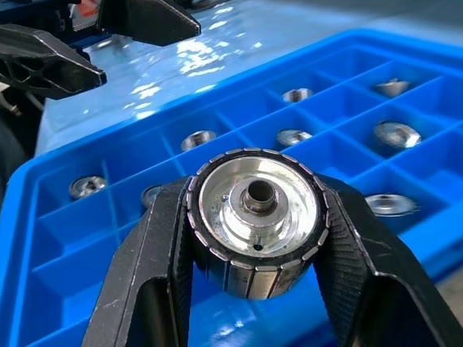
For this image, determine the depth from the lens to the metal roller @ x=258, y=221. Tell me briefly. 7.2 centimeters or so.
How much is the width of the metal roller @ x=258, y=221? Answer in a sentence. My estimate is 3.2 centimeters.
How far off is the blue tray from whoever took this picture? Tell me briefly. 21.8 centimeters from the camera.
